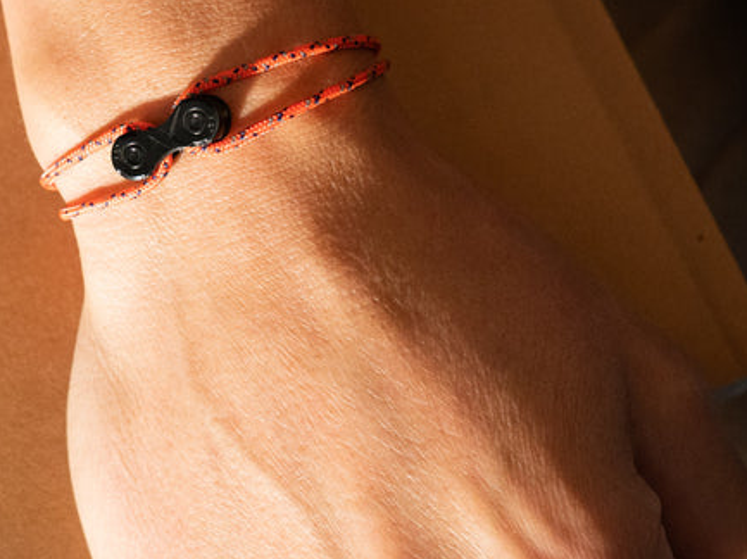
Give the true size of the bracelet at 199,123 along its longest axis.
6.1 cm
depth from camera for the bracelet at 199,123
24.7 cm
